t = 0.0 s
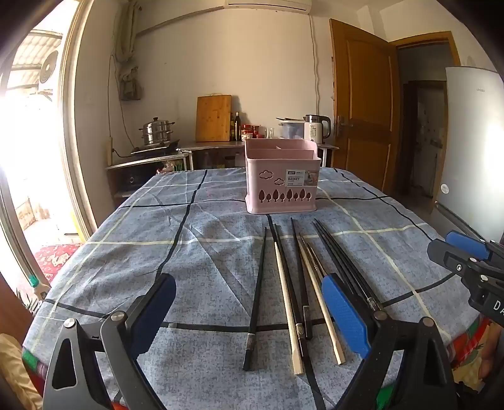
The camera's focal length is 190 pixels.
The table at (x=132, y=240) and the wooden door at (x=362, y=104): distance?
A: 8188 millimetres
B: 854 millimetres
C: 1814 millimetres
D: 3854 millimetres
C: 1814 millimetres
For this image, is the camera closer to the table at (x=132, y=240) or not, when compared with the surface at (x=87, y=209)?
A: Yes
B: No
A: Yes
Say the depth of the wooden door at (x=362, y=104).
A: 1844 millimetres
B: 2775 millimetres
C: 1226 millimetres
C: 1226 millimetres
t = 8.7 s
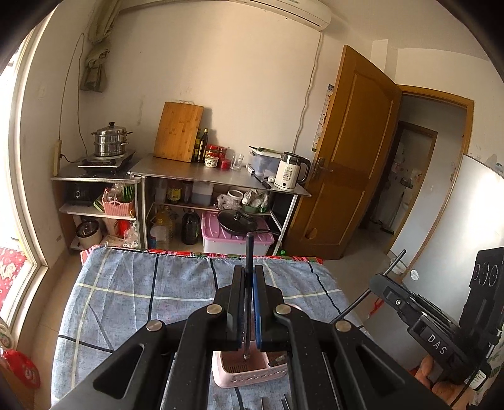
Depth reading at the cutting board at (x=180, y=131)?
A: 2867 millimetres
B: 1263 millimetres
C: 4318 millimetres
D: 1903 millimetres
B: 1263 millimetres
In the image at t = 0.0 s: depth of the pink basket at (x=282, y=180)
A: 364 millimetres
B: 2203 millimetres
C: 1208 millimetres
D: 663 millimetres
A: 364 millimetres
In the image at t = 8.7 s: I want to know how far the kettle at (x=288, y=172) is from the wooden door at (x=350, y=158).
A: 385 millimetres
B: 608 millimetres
B: 608 millimetres
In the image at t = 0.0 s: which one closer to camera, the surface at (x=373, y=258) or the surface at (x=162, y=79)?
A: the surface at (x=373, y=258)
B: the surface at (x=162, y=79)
A: the surface at (x=373, y=258)
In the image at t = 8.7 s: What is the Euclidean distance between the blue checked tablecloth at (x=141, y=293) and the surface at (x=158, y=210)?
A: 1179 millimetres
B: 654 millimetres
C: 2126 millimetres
A: 1179 millimetres
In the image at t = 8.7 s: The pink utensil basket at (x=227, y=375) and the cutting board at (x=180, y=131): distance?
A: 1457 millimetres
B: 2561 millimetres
A: 1457 millimetres
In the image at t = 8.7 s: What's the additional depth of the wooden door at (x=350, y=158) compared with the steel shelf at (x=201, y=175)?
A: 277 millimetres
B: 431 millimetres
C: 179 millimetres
C: 179 millimetres
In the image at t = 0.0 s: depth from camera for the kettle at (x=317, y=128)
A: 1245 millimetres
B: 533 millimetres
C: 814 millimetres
A: 1245 millimetres
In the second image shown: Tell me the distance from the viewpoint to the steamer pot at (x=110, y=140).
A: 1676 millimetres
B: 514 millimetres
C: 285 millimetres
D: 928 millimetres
D: 928 millimetres
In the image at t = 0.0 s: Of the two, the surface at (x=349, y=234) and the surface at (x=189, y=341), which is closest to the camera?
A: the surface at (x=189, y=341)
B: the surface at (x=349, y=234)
A: the surface at (x=189, y=341)
